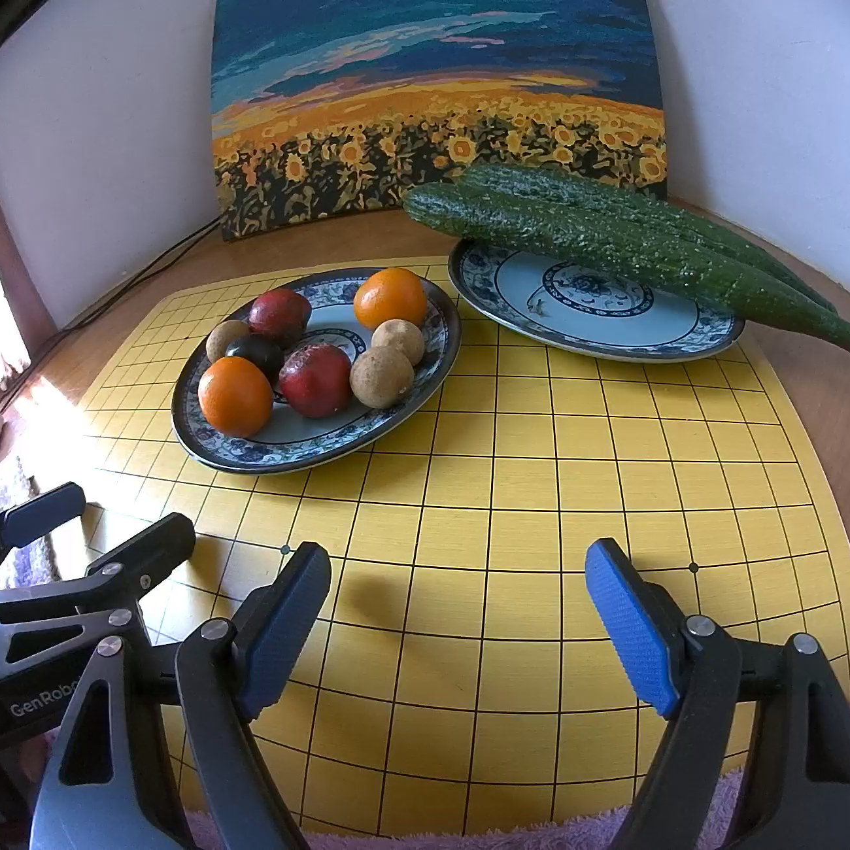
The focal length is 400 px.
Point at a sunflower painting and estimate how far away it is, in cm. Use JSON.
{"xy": [347, 104], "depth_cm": 29.3}
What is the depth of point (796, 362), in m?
0.183
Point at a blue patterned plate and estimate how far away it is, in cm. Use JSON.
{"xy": [289, 444], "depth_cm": 15.6}
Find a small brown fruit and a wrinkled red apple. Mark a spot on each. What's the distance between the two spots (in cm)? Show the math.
Small brown fruit: pixel (380, 376), depth ~ 14.6 cm
Wrinkled red apple: pixel (314, 376), depth ~ 14.5 cm
Offset across the image ~ 2.6 cm
Depth offset = 14.6 - 14.5 = 0.1 cm
Total distance = sqrt(offset across the image**2 + depth offset**2) = sqrt(2.6**2 + 0.1**2) = 2.6 cm
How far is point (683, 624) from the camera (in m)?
0.069
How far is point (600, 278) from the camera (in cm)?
22.6
